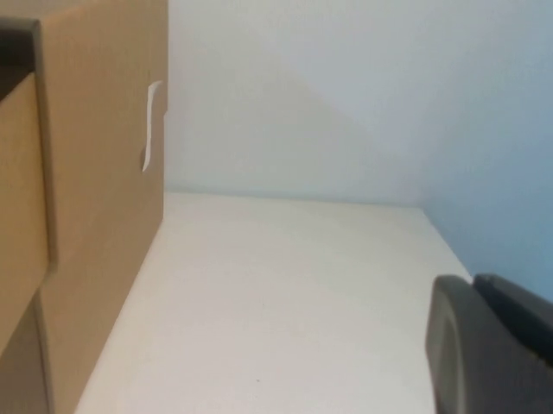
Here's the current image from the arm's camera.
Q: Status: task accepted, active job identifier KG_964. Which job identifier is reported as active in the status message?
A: KG_964
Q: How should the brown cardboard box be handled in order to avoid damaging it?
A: Grip gently, without crushing its sides.
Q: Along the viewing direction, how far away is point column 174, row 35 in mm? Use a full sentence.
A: The distance from the camera to point column 174, row 35 is 663 mm.
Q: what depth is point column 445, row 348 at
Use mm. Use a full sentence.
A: The distance from the camera to point column 445, row 348 comes out to 105 mm.
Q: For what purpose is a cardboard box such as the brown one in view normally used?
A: It is normally used for packing, storing or transporting items.
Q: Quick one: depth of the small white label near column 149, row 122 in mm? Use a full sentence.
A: The distance from the camera to the small white label near column 149, row 122 comes out to 516 mm.
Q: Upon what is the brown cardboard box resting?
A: The brown cardboard box is resting on a flat white surface.
